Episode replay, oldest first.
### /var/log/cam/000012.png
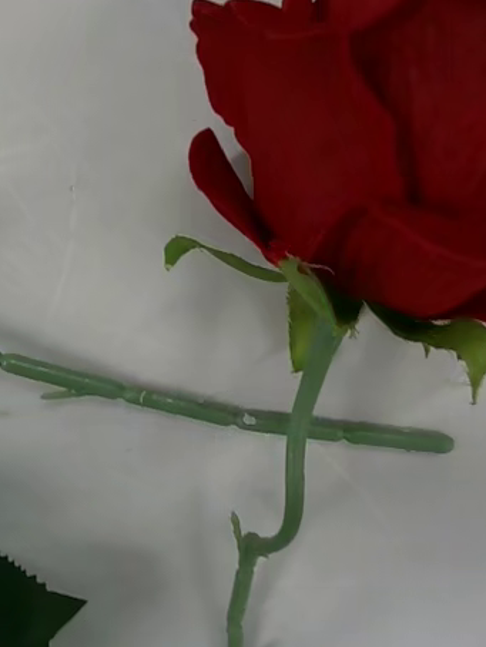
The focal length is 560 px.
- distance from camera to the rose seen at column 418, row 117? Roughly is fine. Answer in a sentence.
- The distance between the lens and the rose seen at column 418, row 117 is 8 cm.
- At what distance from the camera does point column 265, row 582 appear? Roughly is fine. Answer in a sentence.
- The camera depth at point column 265, row 582 is 18 cm.
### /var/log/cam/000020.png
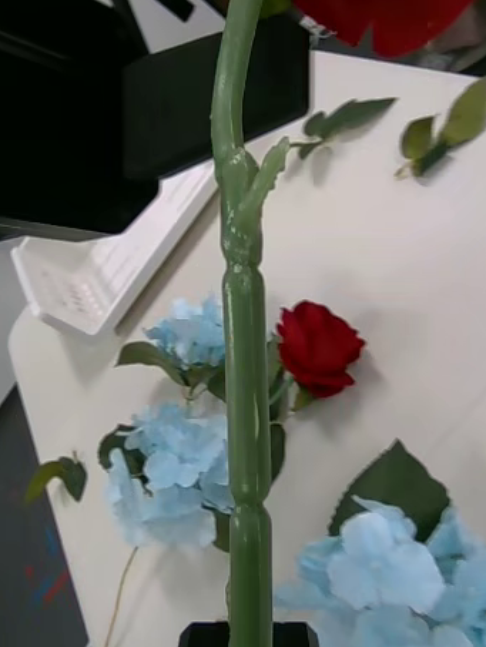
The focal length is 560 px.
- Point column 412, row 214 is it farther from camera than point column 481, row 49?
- No
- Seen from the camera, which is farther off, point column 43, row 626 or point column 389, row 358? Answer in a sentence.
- Given point column 43, row 626 and point column 389, row 358, the farther one from the lens is point column 43, row 626.
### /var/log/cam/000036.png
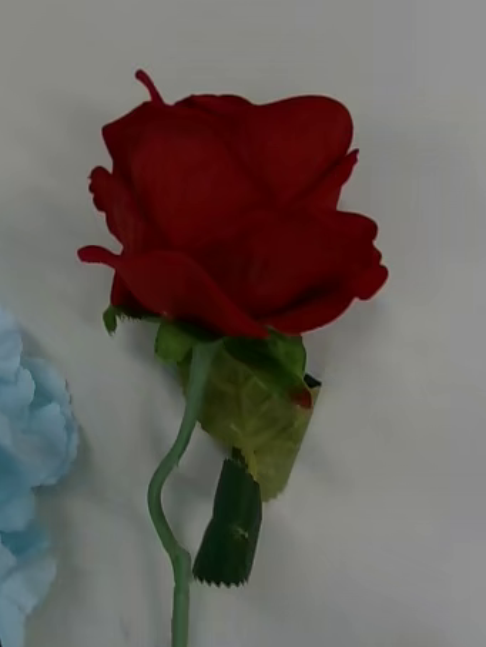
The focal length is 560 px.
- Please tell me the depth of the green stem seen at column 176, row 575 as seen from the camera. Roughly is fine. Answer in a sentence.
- The z-distance from the camera to the green stem seen at column 176, row 575 is 19 cm.
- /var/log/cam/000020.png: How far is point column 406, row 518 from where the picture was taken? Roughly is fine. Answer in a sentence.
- Looking through the camera, point column 406, row 518 is about 37 cm away.
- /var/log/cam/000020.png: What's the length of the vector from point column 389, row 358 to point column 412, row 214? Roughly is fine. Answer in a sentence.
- Going straight from point column 389, row 358 to point column 412, row 214 covers 15 cm.
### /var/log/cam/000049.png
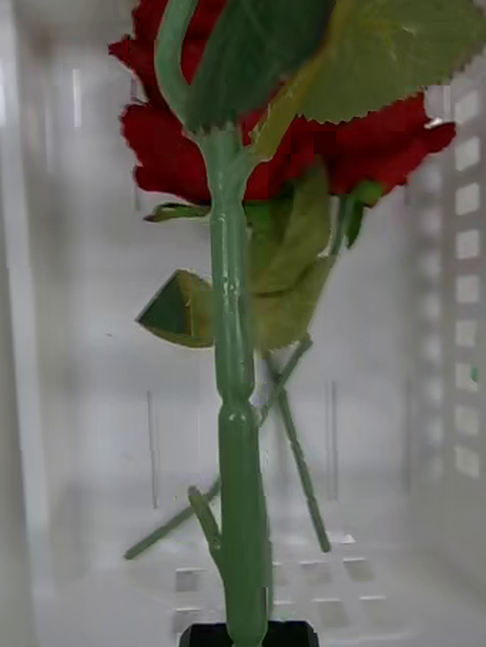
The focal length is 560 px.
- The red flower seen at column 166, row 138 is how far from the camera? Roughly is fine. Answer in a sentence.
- From the viewpoint of this photo, the red flower seen at column 166, row 138 is 24 cm away.
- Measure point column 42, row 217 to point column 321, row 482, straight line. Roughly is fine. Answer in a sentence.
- The vector from point column 42, row 217 to point column 321, row 482 has a length of 22 cm.
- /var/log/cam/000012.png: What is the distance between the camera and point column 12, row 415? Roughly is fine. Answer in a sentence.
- The camera sees point column 12, row 415 at a depth of 16 cm.
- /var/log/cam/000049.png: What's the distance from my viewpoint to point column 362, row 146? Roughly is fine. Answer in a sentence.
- The camera sees point column 362, row 146 at a depth of 26 cm.
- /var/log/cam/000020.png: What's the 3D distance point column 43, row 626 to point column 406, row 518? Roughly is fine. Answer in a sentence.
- Between point column 43, row 626 and point column 406, row 518, the distance is 196 cm.
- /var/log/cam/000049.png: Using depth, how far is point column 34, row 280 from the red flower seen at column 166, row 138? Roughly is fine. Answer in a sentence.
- The Euclidean distance from point column 34, row 280 to the red flower seen at column 166, row 138 measures 11 cm.
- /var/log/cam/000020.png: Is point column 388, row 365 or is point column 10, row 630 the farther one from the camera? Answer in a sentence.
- Of point column 388, row 365 and point column 10, row 630, the more remote from the camera is point column 10, row 630.
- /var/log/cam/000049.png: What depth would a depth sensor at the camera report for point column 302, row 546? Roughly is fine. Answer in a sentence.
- From where the picture was taken, point column 302, row 546 is about 33 cm away.
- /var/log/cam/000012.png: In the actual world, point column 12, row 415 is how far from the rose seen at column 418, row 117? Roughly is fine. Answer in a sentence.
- Taking depth into account, point column 12, row 415 and the rose seen at column 418, row 117 are 14 cm apart.
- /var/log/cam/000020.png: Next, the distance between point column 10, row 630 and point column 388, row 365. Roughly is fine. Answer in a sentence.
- As the crow flies, point column 10, row 630 to point column 388, row 365 is 212 cm.
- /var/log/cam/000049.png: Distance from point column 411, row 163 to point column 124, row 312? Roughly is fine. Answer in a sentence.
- The direct distance between point column 124, row 312 and point column 411, row 163 works out to 17 cm.
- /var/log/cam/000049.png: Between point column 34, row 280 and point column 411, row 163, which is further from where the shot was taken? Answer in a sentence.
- Out of point column 411, row 163 and point column 34, row 280, the one further from the camera is point column 34, row 280.
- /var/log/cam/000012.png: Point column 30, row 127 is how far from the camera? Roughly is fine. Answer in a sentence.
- The estimated depth of point column 30, row 127 from the camera is 14 cm.
